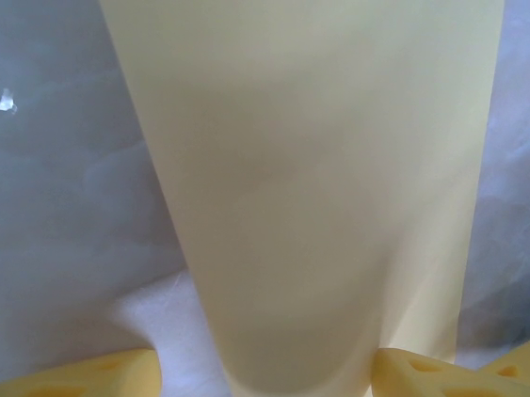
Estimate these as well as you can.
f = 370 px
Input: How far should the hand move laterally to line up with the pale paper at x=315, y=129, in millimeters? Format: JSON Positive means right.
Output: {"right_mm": 10}
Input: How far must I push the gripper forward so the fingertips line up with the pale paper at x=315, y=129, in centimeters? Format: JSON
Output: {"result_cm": 1.0}
